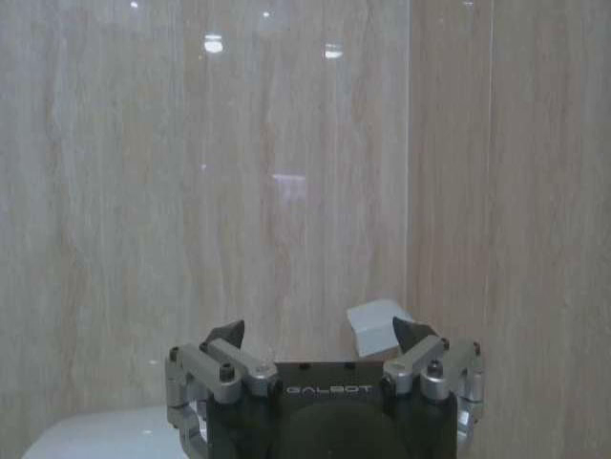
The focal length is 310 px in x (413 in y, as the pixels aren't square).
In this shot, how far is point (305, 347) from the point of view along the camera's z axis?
0.642 metres

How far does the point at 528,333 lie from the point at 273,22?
0.586m

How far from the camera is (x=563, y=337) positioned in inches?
12.51

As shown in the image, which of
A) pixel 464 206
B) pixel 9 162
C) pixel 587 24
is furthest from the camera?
pixel 9 162

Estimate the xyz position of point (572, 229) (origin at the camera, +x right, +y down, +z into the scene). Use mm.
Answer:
(260, -6, 311)

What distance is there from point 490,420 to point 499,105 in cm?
31.5

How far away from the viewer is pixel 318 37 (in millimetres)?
635

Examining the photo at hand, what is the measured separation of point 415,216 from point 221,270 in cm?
39.9

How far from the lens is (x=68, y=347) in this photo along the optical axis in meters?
0.587

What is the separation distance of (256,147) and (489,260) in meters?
0.433

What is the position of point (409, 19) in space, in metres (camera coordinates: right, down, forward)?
(0.207, -0.347, 0.660)

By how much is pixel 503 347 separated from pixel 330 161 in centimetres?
38.9

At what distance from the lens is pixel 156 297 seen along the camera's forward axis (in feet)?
1.980

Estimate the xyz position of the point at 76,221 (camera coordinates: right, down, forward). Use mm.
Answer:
(-447, -23, 584)

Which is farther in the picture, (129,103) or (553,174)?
(129,103)

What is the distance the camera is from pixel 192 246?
23.99 inches

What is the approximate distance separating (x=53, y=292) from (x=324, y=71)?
0.616m

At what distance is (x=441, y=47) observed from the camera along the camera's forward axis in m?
0.538

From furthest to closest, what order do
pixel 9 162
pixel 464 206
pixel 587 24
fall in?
pixel 9 162 → pixel 464 206 → pixel 587 24

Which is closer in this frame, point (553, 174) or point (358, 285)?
point (553, 174)

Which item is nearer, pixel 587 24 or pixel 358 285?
pixel 587 24

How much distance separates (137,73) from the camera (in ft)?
1.945

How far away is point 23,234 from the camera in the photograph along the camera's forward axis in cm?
57.4
